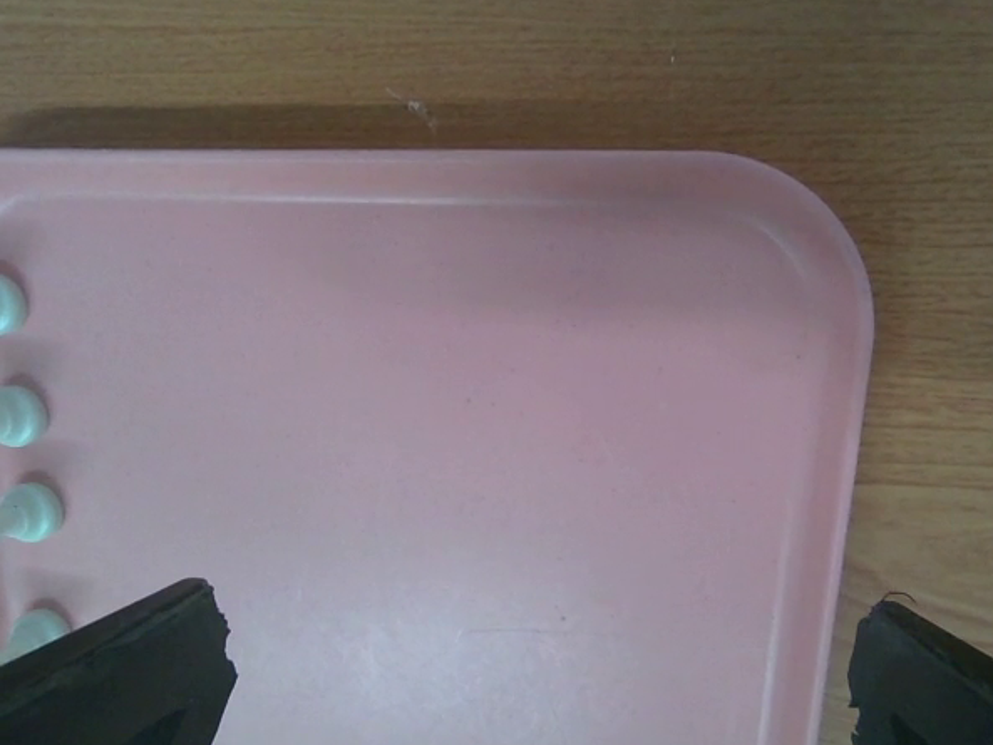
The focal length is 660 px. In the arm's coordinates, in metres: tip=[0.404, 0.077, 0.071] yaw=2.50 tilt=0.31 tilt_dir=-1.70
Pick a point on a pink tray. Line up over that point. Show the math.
Pink tray: pixel (493, 427)
Where the gripper would land: (584, 501)
Gap right in the image ~ -0.021 m
Gap up in the image ~ 0.017 m
Image right, in the arm's axes = (cos(yaw), sin(yaw)) = (cos(2.50), sin(2.50)) = (-0.801, 0.598)
Image up, in the arm's axes = (-sin(yaw), cos(yaw)) = (-0.598, -0.801)
Move = gap right * image right + gap up * image up = -0.021 * (-0.801, 0.598) + 0.017 * (-0.598, -0.801) = (0.007, -0.026) m
New position = tip + move = (0.404, 0.077) + (0.007, -0.026) = (0.411, 0.051) m
Length of the move = sqrt(0.007**2 + (-0.026)**2) = 0.027 m
Lined up already (within 0.02 m)? 0.027 >= 0.02, so no
